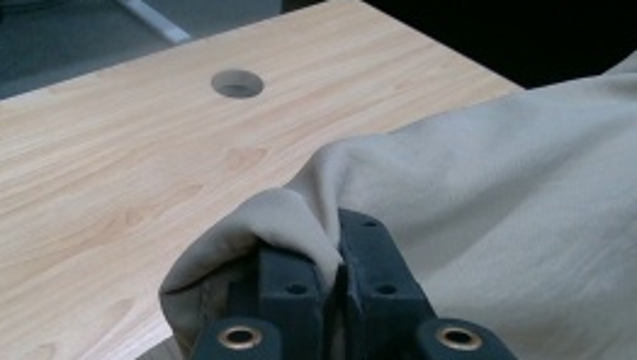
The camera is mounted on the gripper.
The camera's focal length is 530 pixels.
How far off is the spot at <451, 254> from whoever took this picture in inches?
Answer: It's about 5.8 in away.
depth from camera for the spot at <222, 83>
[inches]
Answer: Approximately 19.2 in.
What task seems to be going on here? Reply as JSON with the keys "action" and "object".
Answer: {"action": "gripping or manipulating", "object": "beige-grey fabric"}
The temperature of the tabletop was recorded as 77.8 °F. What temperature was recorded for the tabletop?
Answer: The tabletop's recorded temperature was 77.8 °F.
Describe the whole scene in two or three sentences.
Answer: A dark two-fingered gripper is pinching a fold of beige-grey fabric above a light wooden table. The fabric spreads off to the right, and the tabletop has a round hole in it. Behind the table are a grey floor area with a pale stripe and a very dark area.
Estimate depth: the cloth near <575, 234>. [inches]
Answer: About 6.3 in.
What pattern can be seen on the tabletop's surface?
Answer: Light wood grain
